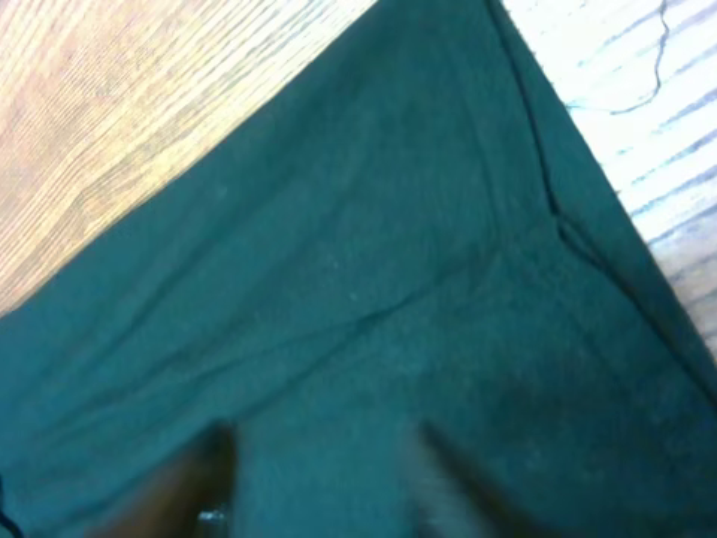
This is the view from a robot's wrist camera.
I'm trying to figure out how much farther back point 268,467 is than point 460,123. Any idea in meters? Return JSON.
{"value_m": 0.043}
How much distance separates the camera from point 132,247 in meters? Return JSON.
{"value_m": 0.254}
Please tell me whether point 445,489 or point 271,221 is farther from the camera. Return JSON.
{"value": "point 271,221"}
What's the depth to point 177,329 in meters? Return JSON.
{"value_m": 0.243}
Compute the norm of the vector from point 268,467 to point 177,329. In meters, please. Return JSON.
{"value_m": 0.082}
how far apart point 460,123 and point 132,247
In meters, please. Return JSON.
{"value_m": 0.181}
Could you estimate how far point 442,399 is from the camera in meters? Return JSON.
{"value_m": 0.188}
